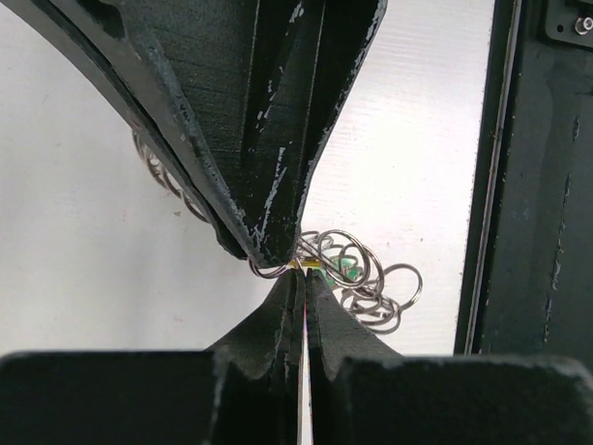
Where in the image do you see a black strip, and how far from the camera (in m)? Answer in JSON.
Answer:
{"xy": [533, 185], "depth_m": 0.353}

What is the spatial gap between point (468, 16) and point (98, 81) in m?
0.322

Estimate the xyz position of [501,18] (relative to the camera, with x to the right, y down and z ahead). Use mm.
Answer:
(167, -166, 336)

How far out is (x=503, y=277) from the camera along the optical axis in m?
0.357

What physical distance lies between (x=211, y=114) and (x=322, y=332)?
53 mm

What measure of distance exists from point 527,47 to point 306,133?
1.041 feet

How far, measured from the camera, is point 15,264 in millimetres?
292

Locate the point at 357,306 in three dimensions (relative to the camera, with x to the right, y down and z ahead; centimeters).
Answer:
(4.9, 6.7, 33.3)

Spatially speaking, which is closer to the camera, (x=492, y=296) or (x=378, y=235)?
(x=378, y=235)

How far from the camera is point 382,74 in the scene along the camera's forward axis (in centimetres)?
32.0

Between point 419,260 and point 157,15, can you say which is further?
point 419,260

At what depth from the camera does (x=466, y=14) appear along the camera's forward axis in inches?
12.83

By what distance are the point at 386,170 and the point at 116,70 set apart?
26.9 centimetres

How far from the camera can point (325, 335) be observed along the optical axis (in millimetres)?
86

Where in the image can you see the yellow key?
[311, 265]

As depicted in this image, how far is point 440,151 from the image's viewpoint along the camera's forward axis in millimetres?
334

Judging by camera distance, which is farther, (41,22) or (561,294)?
(561,294)

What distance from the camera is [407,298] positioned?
1.120ft

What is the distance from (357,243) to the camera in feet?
1.065
